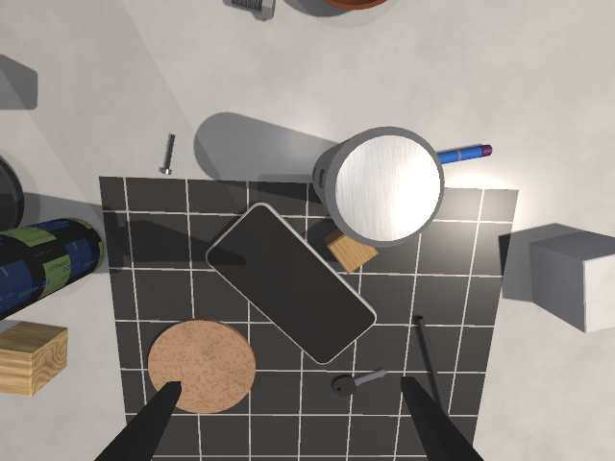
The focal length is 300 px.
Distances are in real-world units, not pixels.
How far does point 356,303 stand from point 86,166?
0.855 ft

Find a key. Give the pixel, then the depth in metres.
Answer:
[352, 383], 0.300 metres

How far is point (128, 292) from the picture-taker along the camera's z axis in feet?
0.91

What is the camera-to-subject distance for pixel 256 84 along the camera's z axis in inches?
9.56

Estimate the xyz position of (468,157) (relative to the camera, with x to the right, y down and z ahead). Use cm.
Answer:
(13.4, -6.1, 25.2)

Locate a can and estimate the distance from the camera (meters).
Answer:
(381, 185), 0.128 meters

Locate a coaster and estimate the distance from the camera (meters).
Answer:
(203,364), 0.290 meters

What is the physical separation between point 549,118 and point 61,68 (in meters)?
0.40

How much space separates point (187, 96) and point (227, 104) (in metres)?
0.03

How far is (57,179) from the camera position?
25.4cm

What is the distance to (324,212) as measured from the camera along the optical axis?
0.872 ft

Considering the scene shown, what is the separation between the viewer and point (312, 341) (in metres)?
0.28

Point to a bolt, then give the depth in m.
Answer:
(169, 156), 0.248 m

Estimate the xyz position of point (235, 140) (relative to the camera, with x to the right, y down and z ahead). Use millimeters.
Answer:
(-60, -75, 252)

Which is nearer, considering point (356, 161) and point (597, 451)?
point (356, 161)

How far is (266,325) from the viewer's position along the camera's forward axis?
0.943 ft

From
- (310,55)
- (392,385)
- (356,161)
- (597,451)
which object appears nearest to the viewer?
(356,161)

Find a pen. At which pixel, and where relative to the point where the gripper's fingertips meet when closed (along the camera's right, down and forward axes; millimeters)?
[465,154], offset (138, -134, 111)

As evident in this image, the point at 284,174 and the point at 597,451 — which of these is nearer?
the point at 284,174

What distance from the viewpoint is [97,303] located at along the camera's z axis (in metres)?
0.28

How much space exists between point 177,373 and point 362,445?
0.21 m

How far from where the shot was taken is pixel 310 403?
308mm

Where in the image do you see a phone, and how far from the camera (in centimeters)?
(290, 283), 27.0 centimeters
